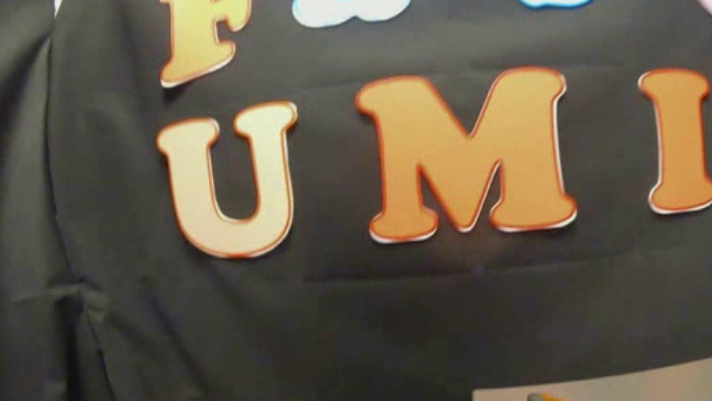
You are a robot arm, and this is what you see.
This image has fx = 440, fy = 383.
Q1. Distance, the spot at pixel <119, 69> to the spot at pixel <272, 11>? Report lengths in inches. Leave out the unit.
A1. 16

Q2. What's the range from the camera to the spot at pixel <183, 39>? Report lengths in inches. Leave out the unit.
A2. 34

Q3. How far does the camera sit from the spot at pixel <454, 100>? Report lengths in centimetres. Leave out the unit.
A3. 76

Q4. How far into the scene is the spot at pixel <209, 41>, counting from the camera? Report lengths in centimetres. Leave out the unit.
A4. 86

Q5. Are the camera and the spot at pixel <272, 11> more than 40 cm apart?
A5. Yes

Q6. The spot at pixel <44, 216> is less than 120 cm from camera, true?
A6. Yes

